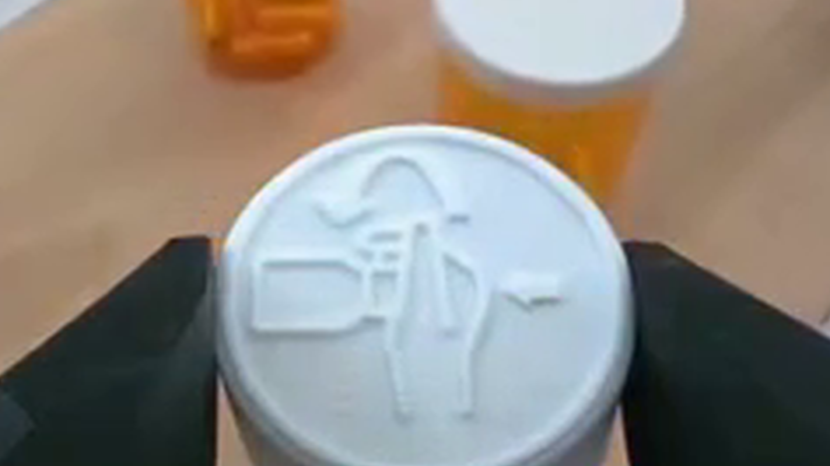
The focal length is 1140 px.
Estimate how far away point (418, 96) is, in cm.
27.9
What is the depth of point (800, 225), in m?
0.250
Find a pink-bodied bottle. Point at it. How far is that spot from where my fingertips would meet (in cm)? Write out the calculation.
Where the fingertips would meet: at (420, 293), depth ≈ 11.0 cm
Pink-bodied bottle: at (418, 373), depth ≈ 9.5 cm
Ahead = object depth − fingertip depth = 9.5 − 11.0 = -1.5 cm
Right of the fingertips ≈ -0.1 cm
Down from the fingertips ≈ 0.4 cm
Distance = √(ahead² + right² + down²) = √((-1.5)² + (-0.1)² + 0.4²) = 1.6 cm
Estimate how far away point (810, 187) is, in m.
0.257
